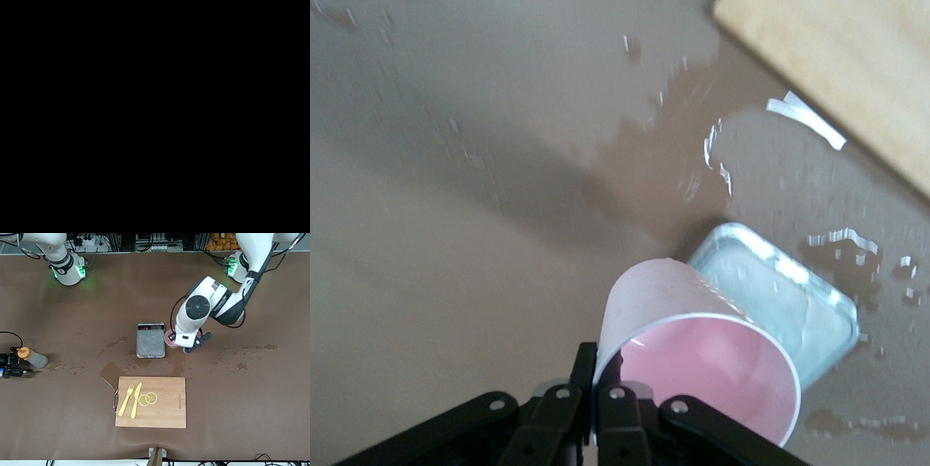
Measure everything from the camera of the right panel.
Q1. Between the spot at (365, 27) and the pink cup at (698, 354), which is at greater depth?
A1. The spot at (365, 27).

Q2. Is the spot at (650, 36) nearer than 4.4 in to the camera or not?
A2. No.

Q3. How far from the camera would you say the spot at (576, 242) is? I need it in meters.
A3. 0.327 m.

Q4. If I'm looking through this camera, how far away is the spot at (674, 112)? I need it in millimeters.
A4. 284 mm.

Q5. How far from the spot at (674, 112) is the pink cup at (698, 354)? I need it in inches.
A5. 7.0 in.

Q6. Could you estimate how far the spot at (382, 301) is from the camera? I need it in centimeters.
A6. 36.4 cm.

